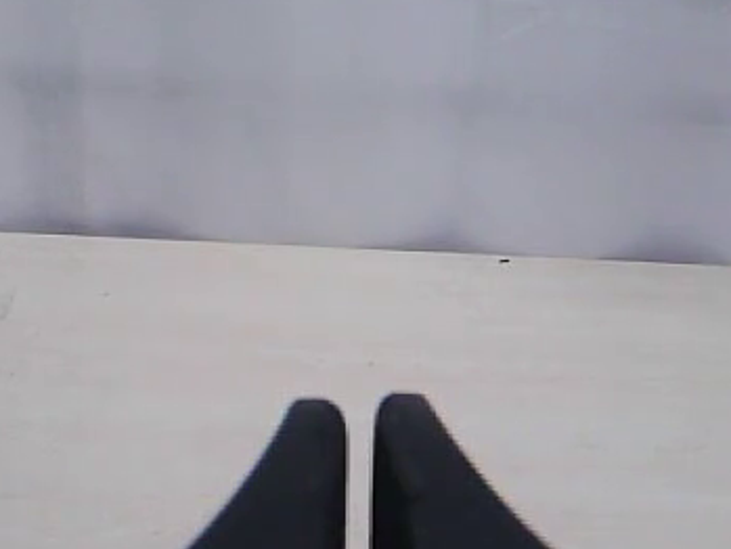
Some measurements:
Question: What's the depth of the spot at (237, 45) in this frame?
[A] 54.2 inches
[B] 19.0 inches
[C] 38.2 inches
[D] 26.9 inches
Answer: D

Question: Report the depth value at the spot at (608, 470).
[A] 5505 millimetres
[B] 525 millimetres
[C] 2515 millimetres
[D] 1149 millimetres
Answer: B

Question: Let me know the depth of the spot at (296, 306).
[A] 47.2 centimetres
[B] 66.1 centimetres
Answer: B

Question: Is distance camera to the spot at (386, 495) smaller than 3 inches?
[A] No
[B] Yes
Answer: A

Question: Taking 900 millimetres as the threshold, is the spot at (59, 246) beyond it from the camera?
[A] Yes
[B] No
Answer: B

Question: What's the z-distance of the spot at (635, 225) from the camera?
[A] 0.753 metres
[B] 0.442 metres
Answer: A

